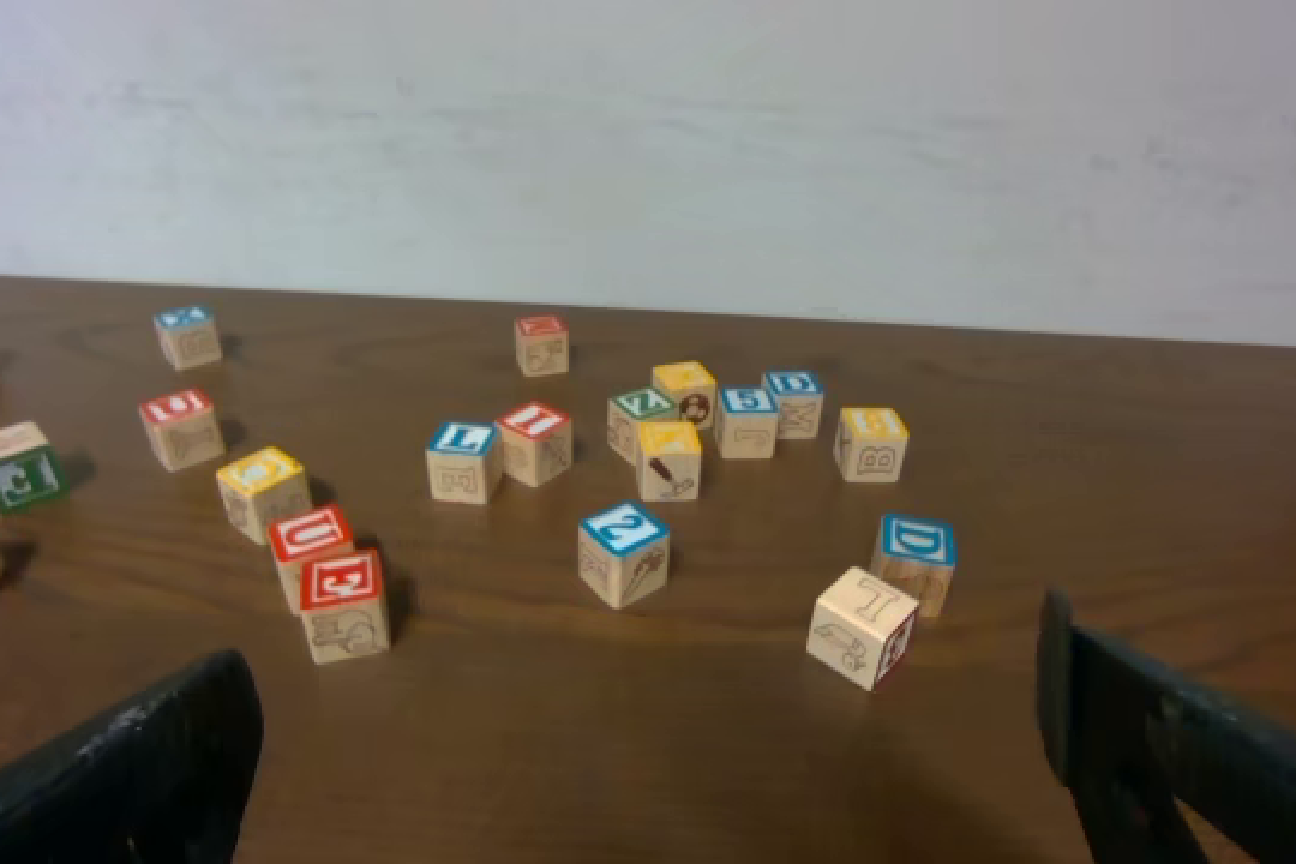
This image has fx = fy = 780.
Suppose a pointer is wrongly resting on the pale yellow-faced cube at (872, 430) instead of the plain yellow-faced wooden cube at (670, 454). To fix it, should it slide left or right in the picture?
left
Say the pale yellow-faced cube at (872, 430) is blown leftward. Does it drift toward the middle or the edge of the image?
the middle
